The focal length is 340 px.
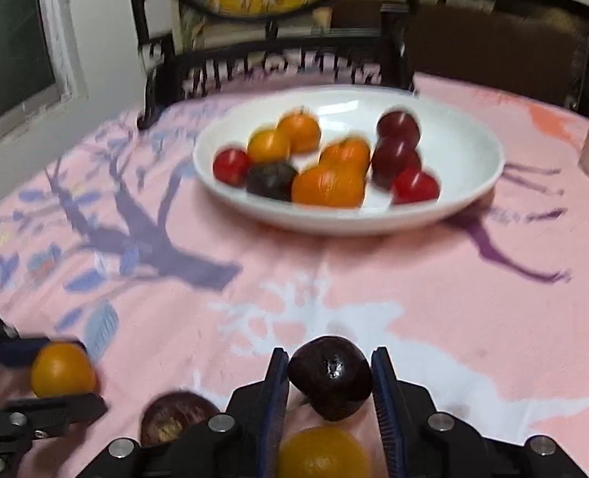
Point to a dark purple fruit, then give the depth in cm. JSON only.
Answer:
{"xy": [332, 387], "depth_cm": 11.0}

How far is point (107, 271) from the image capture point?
22.0cm

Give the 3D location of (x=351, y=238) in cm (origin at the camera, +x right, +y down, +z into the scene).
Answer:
(3.6, 0.0, 21.5)

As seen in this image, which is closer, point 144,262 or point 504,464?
point 504,464

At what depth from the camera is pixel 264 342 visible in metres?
0.17

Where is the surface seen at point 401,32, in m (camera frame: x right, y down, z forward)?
(0.138, -0.293, 0.398)

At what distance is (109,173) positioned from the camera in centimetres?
35.3

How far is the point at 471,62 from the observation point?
880 millimetres

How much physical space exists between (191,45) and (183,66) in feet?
3.61

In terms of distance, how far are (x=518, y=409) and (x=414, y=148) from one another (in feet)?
0.60

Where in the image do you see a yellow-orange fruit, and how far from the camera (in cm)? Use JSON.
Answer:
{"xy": [322, 473], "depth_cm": 8.9}

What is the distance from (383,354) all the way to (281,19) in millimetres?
460

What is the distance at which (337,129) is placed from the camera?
1.124 feet

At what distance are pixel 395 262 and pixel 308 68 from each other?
37.2 cm

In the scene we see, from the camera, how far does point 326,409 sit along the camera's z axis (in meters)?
0.11

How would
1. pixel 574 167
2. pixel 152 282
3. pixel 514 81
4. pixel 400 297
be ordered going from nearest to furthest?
pixel 400 297 < pixel 152 282 < pixel 574 167 < pixel 514 81

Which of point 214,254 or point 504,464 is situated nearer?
point 504,464

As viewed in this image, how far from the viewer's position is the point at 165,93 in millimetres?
479

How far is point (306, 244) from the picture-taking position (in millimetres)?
217
